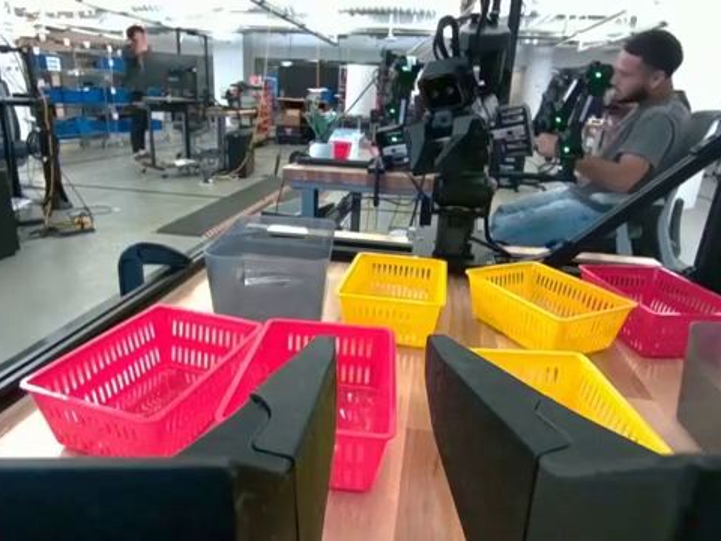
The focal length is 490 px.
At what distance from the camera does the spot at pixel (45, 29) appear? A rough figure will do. 13 feet
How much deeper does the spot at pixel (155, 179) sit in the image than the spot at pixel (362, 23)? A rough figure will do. 3 feet
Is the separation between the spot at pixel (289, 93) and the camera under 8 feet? no
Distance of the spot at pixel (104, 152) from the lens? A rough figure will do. 18 feet
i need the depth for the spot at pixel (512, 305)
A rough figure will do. 2 feet
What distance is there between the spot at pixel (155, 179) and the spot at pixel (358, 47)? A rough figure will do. 8 feet
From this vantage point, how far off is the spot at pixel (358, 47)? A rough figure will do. 14 feet
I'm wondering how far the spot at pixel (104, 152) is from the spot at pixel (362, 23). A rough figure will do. 11 feet
